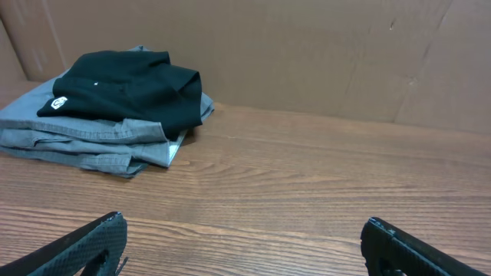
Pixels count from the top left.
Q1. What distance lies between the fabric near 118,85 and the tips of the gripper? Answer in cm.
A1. 38.1 cm

